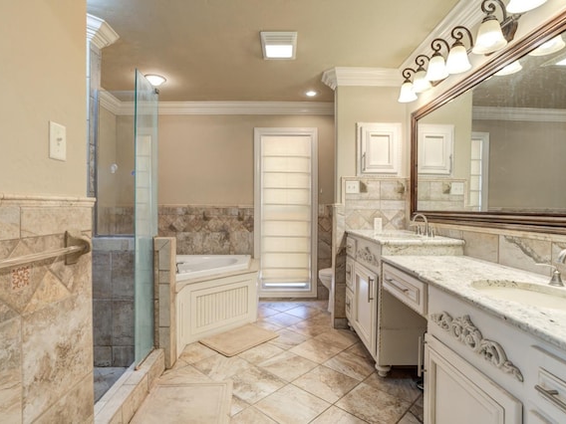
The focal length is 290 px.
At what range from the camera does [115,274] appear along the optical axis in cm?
206

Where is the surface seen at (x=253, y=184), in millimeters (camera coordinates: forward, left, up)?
(3646, 371, 344)

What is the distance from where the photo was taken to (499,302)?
2.99 ft

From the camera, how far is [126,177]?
2568 millimetres

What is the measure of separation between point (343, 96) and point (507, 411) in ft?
8.29

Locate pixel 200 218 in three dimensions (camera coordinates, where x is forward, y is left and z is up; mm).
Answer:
(3589, 1021, -79)

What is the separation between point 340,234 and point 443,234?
2.83 ft

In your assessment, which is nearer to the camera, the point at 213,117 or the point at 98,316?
the point at 98,316

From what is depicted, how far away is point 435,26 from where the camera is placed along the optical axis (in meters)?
2.07

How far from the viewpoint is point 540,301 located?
1.15m

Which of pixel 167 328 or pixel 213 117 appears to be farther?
pixel 213 117

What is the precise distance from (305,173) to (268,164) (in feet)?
1.57

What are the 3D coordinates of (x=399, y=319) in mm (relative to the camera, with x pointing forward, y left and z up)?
(1921, -751, -701)

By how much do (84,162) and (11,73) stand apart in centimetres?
38

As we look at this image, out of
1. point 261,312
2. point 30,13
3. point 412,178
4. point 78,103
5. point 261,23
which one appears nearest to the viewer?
point 30,13

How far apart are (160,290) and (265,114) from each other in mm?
2456

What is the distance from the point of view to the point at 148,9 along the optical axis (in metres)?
1.83

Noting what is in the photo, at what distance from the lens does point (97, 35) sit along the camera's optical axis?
2.00m

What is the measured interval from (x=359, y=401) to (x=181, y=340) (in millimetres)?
1385

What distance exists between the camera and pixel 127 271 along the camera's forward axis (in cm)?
207

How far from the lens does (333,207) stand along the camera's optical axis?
280 cm

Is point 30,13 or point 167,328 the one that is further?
point 167,328

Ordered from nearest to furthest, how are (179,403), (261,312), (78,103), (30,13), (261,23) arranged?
(30,13)
(78,103)
(179,403)
(261,23)
(261,312)
